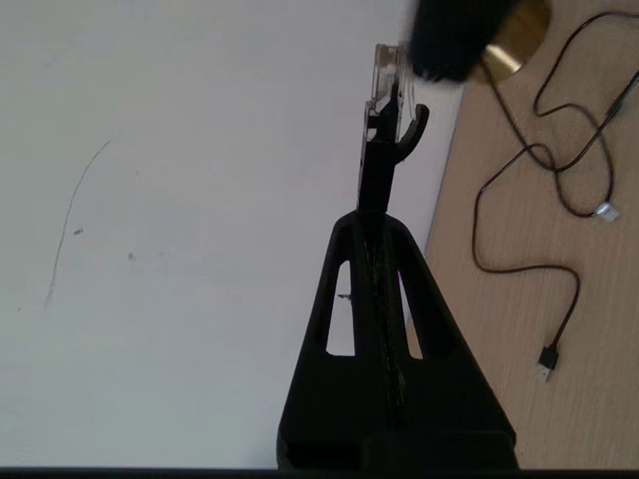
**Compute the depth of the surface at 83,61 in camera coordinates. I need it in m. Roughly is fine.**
approx. 0.38 meters

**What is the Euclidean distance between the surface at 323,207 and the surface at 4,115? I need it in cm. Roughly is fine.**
approx. 29 centimeters

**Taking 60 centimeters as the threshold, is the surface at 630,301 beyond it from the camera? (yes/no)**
no

